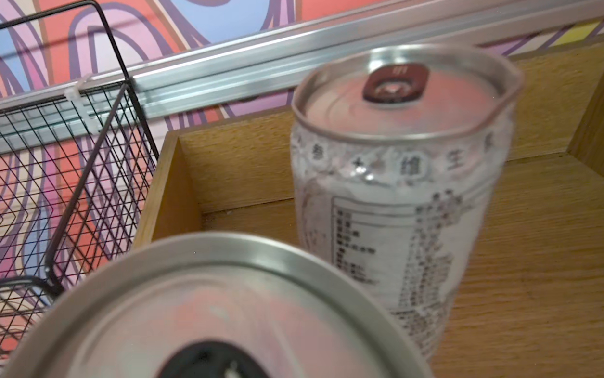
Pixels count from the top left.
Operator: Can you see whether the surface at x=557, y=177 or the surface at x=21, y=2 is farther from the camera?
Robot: the surface at x=557, y=177
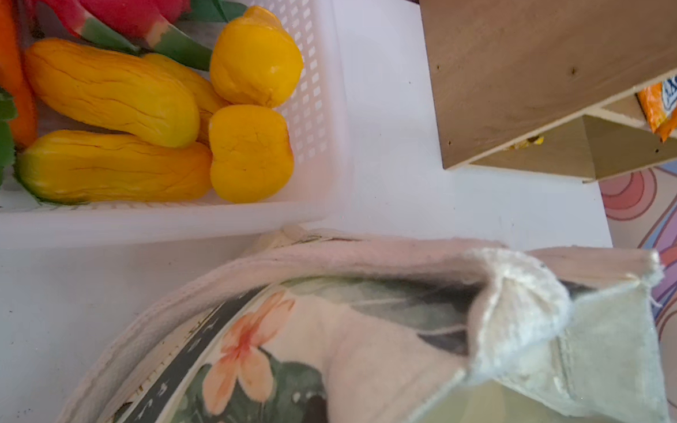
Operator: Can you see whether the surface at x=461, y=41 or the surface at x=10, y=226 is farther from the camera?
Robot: the surface at x=461, y=41
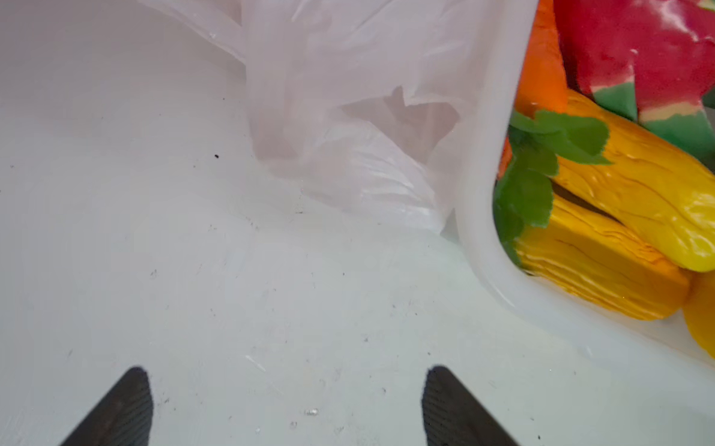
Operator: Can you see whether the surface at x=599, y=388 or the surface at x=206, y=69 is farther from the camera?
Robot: the surface at x=599, y=388
